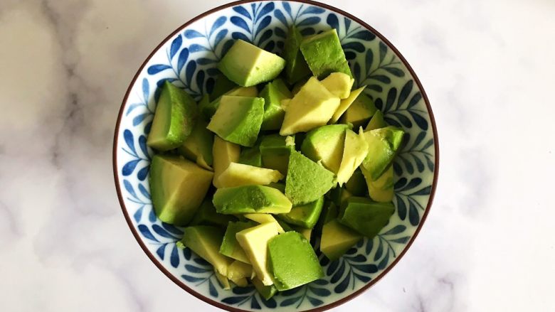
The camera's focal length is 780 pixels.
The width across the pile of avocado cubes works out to 0.106 m.
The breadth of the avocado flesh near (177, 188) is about 0.027 m.
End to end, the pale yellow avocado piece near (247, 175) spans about 0.028 m.
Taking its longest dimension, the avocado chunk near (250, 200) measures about 0.033 m.
